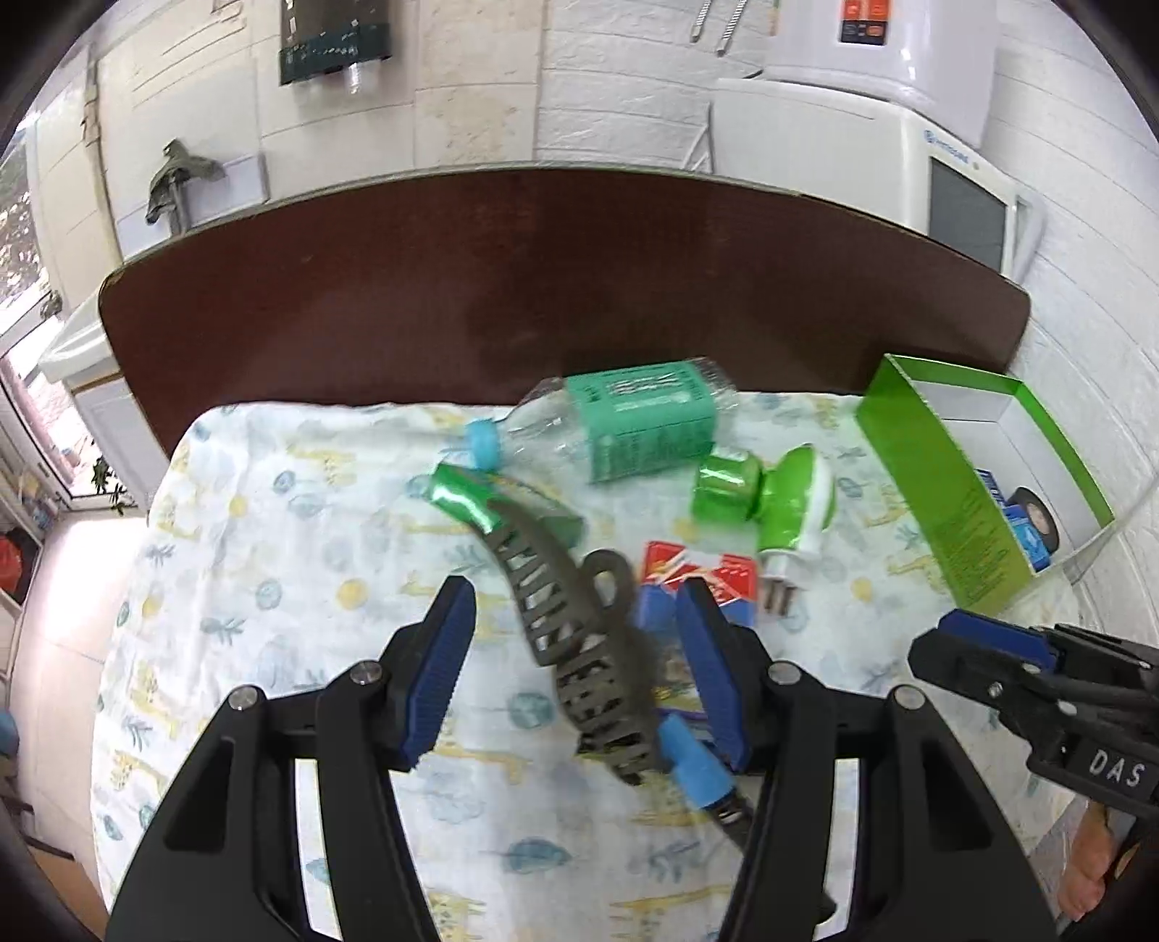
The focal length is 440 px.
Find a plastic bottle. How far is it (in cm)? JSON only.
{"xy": [637, 420], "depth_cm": 22.7}
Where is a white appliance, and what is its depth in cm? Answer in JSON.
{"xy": [859, 151], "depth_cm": 25.8}
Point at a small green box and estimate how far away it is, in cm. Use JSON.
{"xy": [935, 423], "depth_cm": 23.0}
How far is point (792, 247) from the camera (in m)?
0.22
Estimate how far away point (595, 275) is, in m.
0.23
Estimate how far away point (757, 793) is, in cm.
14.5
